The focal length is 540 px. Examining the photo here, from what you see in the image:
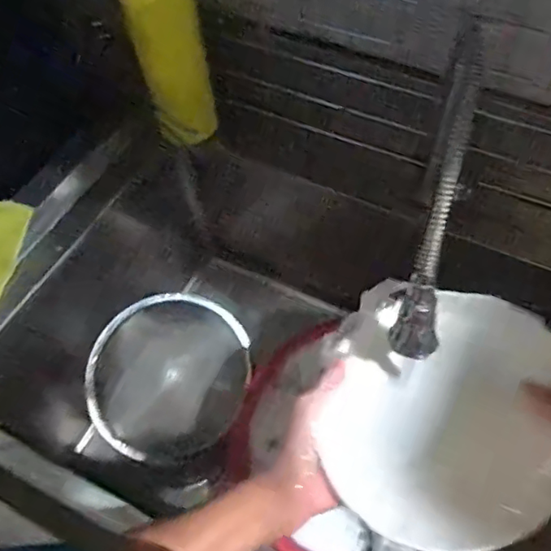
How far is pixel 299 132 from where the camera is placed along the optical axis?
760 millimetres

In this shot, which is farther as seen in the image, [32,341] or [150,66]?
[32,341]

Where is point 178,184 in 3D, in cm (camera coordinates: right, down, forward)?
(-13.2, -12.7, 75.3)

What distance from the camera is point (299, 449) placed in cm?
45.0

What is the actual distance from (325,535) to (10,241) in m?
0.479

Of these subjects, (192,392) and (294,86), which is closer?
(294,86)

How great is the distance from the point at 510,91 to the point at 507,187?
0.105 metres

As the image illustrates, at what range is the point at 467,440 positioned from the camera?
16.67 inches

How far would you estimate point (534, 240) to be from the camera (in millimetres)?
588

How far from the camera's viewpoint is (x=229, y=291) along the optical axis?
2.846ft

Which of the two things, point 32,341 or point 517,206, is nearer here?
point 517,206

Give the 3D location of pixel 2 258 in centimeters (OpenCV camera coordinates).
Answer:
(-31.0, -2.2, 65.1)

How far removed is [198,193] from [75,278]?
19.9 centimetres

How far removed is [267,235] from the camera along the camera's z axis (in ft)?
2.756

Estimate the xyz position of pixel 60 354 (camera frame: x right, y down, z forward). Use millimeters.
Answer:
(-274, 100, 733)

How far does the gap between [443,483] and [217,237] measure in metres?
0.515

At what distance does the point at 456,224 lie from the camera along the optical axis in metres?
0.620

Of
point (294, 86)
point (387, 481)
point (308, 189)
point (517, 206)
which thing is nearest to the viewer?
point (387, 481)

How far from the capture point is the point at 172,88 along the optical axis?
65.8 centimetres

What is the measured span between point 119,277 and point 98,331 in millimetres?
80

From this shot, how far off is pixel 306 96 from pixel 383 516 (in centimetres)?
52.4

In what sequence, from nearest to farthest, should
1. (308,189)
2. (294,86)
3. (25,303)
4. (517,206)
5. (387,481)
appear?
(387,481) → (517,206) → (25,303) → (294,86) → (308,189)

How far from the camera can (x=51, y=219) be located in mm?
671
